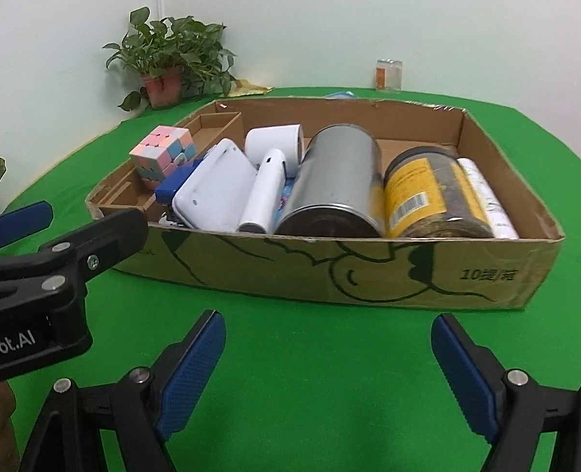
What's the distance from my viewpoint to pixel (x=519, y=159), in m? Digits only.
0.429
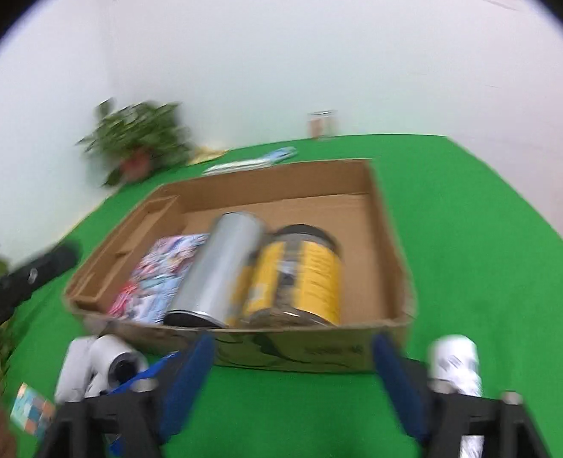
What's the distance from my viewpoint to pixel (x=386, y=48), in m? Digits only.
0.713
